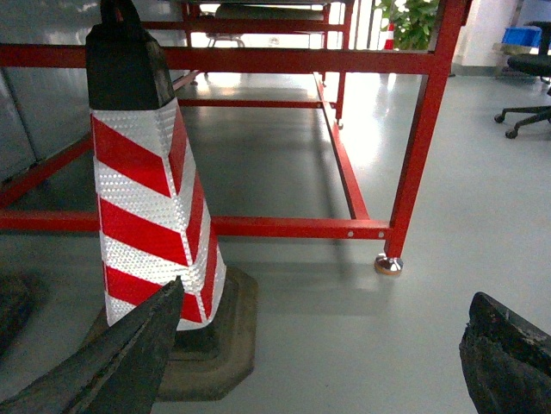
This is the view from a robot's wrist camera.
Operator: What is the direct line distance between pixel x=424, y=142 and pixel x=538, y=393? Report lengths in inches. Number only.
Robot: 29.2
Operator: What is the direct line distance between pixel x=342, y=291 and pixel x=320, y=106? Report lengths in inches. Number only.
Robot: 63.2
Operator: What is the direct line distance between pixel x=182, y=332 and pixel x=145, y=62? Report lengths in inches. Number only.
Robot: 18.4
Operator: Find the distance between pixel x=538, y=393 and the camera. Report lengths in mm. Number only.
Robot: 72
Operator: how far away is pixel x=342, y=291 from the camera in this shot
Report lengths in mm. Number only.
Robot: 878
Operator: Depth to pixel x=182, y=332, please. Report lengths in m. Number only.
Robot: 0.648
